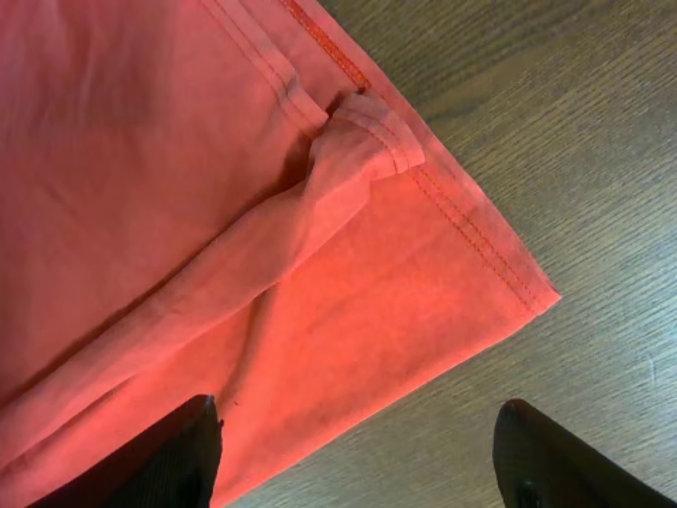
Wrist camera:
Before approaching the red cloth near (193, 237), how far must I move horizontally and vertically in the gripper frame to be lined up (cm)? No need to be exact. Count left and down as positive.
9, 3

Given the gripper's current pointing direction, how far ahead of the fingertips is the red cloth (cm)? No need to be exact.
16

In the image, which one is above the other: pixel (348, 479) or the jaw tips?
the jaw tips

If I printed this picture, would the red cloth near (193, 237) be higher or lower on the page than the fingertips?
higher

